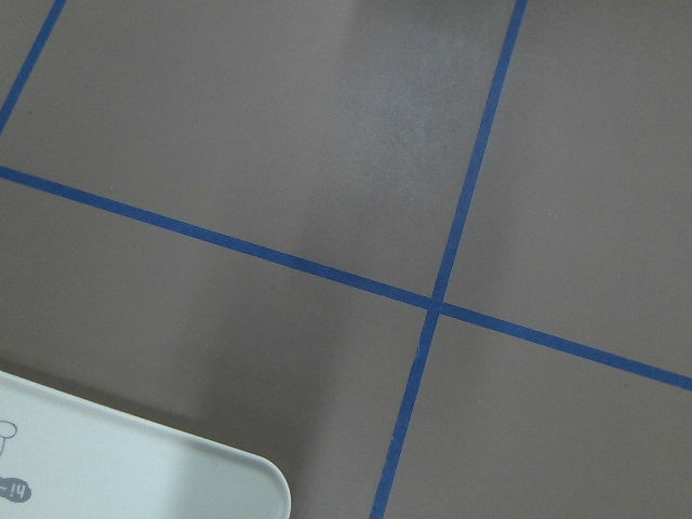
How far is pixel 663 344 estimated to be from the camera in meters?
0.406

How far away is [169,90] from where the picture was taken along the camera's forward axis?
17.28 inches

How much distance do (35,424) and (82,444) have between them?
41 millimetres

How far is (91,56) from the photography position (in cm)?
44.4

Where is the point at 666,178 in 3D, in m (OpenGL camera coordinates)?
(0.278, 0.068, -0.431)

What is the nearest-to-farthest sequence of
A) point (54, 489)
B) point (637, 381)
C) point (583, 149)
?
point (54, 489), point (637, 381), point (583, 149)

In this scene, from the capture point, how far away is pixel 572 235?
42.1cm

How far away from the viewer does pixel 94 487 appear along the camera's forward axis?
1.231ft

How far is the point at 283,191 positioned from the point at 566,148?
248mm

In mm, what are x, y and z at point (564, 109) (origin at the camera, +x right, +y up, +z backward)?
(194, 131, -442)

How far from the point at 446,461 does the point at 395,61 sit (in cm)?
34.1

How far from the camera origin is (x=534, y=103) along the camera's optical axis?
1.451 ft

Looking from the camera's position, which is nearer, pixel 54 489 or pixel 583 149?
pixel 54 489

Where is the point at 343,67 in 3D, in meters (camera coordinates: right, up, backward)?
(-0.003, 0.170, -0.446)

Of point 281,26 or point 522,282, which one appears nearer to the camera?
point 522,282

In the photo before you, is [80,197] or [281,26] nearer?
[80,197]

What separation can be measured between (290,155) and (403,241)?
12.3cm

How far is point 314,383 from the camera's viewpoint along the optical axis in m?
0.395

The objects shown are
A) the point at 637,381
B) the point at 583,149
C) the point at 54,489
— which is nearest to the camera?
the point at 54,489

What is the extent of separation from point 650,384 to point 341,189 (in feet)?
0.974

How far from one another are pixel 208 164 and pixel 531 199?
0.911 ft

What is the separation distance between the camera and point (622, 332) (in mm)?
407

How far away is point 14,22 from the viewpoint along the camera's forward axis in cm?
44.9
